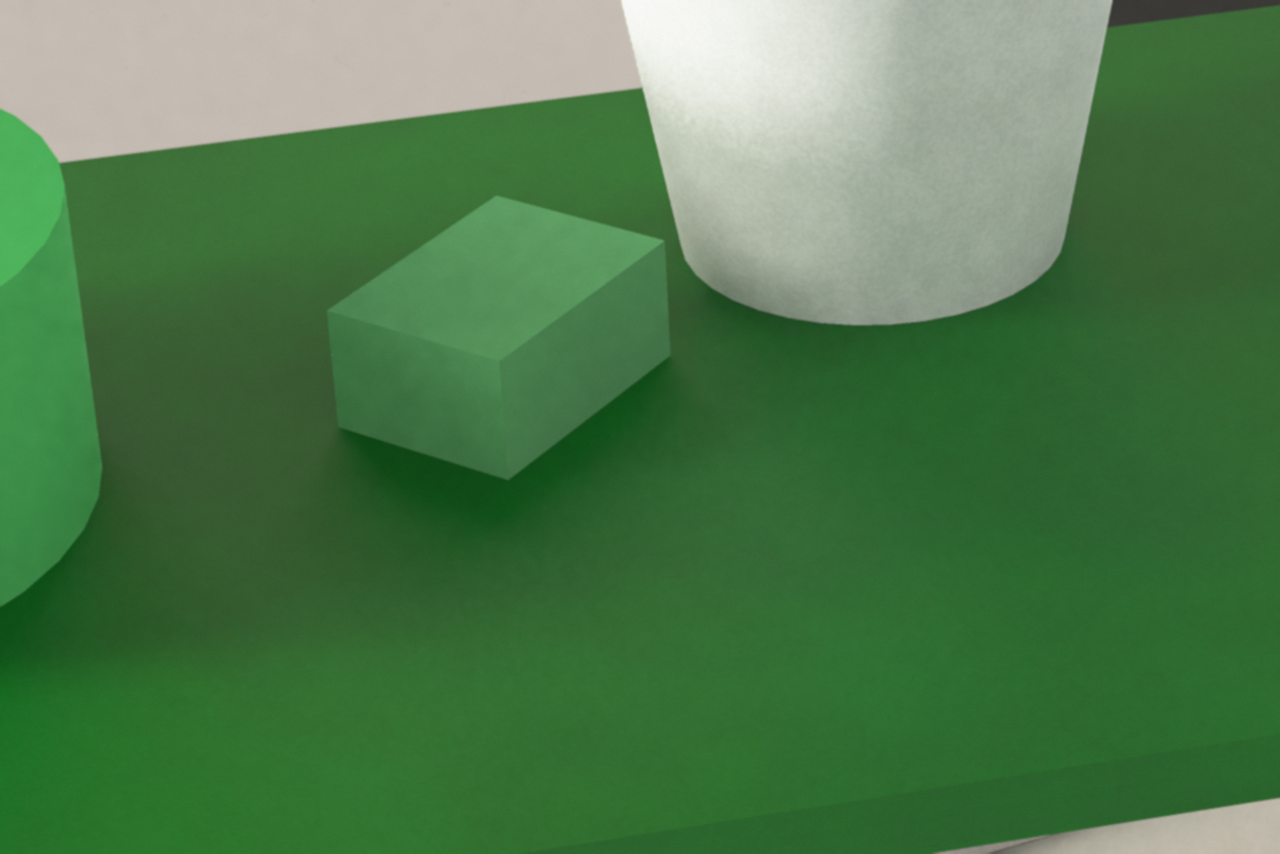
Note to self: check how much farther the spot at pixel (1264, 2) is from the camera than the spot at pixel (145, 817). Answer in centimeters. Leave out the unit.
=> 52.5
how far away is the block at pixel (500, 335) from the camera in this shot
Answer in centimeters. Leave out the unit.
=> 59.7
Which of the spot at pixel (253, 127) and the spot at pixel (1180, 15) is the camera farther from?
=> spot at pixel (253, 127)
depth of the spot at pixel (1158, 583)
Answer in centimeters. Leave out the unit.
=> 56.7
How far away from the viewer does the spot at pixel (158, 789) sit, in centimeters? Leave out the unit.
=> 53.4
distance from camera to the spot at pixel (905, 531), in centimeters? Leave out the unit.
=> 58.2
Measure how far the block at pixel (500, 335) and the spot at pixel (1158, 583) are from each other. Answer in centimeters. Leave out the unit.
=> 10.6
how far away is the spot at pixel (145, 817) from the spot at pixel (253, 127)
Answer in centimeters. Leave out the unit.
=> 245.9
